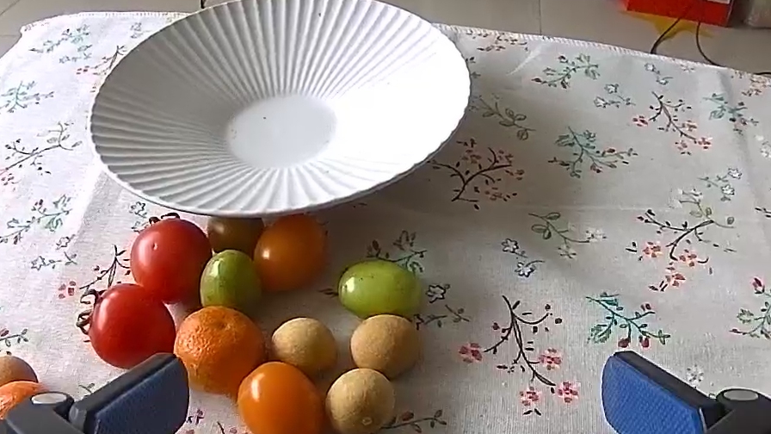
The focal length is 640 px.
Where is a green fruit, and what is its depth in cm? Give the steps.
Location: (373, 286)
Edge pixels: (338, 290), (421, 286)
Size in pixels = √((421 - 338)² + (290 - 286)²) = 83 px
True size ≈ 3.4 cm
Depth = focal length · true size / size in pixels = 640 · 3.4 / 83 = 26.2 cm
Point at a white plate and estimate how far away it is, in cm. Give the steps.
Location: (278, 103)
Edge pixels: (91, 134), (468, 72)
Size in pixels = √((468 - 91)² + (134 - 72)²) = 382 px
True size ≈ 20.0 cm
Depth = focal length · true size / size in pixels = 640 · 20.0 / 382 = 33.5 cm
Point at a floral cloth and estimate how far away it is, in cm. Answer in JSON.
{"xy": [737, 227], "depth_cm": 31.5}
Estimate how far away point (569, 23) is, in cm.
110.4
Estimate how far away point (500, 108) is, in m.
0.379
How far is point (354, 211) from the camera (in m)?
0.316
